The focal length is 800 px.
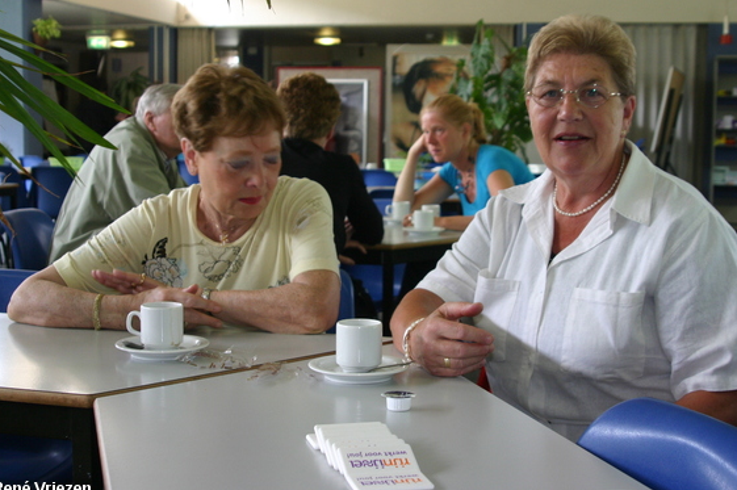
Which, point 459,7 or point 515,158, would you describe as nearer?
point 515,158

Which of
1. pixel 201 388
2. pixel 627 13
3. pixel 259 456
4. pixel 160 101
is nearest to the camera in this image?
pixel 259 456

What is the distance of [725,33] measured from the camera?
10.6 m

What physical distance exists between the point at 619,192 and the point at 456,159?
275 cm

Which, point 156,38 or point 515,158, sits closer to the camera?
point 515,158

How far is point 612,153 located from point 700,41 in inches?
426

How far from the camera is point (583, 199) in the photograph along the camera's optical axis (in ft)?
5.62

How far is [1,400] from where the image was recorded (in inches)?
52.6

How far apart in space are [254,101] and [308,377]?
85cm

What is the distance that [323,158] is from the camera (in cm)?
321

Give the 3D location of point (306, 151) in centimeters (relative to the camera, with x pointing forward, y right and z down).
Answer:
(321, -25, -37)

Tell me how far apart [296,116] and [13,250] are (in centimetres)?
116

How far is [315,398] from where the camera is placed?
4.34ft

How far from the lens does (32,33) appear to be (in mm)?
9842

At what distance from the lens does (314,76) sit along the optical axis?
313cm

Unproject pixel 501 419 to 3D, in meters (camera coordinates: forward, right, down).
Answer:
(1.22, 0.20, 0.26)

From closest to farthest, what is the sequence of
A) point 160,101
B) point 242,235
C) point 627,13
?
point 242,235
point 160,101
point 627,13

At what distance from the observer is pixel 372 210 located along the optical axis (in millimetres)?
3384

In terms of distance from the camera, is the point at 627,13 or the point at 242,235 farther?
the point at 627,13

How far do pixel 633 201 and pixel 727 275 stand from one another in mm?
224

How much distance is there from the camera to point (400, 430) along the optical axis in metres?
1.18

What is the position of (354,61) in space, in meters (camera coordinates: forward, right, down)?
(15.47, -0.28, -3.56)

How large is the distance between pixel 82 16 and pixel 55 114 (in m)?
12.3
